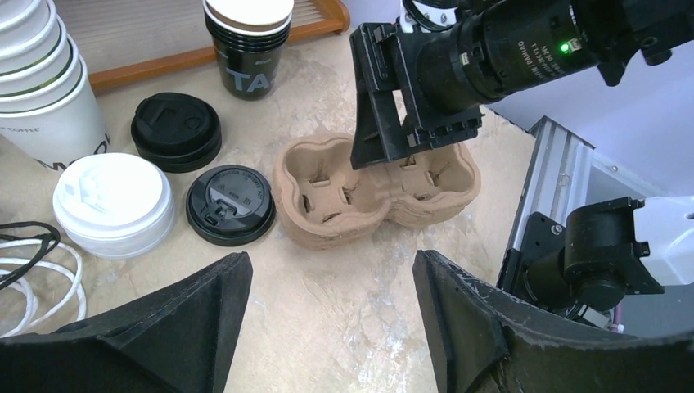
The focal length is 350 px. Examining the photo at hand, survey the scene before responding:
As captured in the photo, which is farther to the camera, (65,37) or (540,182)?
(540,182)

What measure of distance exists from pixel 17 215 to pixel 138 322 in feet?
1.181

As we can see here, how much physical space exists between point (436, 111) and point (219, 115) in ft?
0.932

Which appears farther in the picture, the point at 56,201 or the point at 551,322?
the point at 56,201

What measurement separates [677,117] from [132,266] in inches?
27.59

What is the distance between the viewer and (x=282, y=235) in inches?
15.05

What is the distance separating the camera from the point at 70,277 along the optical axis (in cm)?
30.7

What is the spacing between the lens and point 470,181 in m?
0.376

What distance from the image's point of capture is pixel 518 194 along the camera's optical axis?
1.643 feet

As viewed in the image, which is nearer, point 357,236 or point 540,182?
point 357,236

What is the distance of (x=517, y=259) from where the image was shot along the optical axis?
444 mm

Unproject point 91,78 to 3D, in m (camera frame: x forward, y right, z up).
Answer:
(0.378, -0.284, 0.132)

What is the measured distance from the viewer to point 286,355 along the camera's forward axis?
1.079 feet

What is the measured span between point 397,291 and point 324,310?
0.084 m

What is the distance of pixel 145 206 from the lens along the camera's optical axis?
309 millimetres

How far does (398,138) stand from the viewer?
266mm

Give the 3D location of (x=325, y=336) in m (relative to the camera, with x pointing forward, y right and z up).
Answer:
(0.346, -0.027, -0.135)
